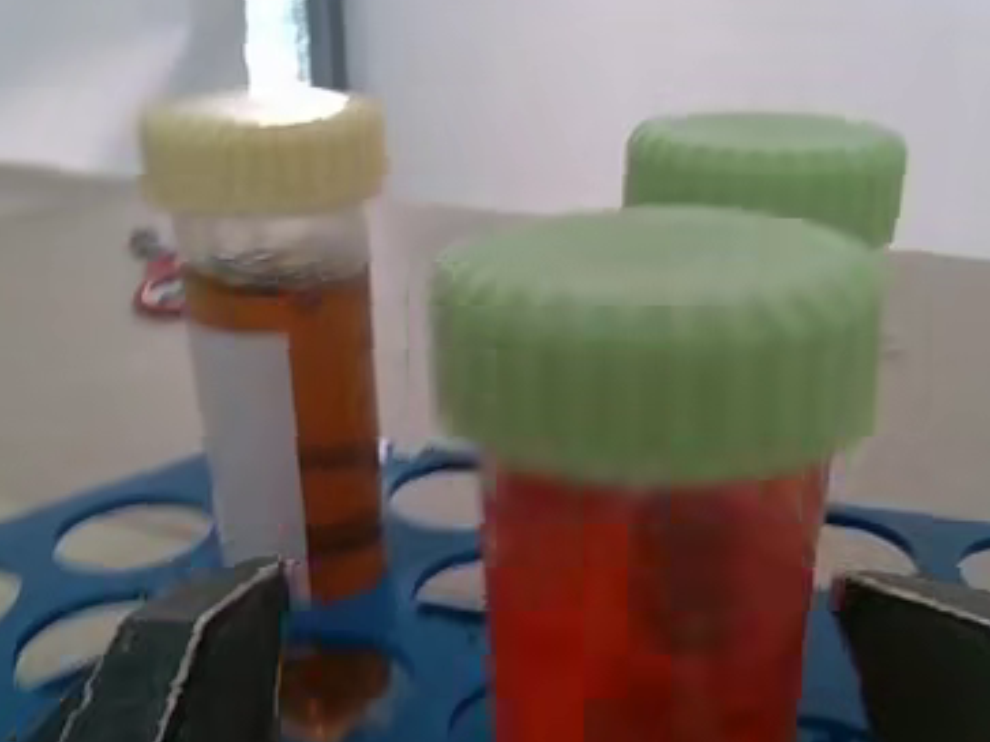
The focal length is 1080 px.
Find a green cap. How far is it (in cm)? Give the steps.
Location: (639, 345)
Edge pixels: (435, 346), (879, 346)
Span in pixels = 879 - 435 = 444 px
Physical span ~ 3.3 cm
Distance from the camera = focal length * physical span / span in pixels = 1080 * 3.3 / 444 = 8.0 cm
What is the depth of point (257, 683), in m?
0.088
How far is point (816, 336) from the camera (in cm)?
7.5
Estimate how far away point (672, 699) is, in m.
0.085
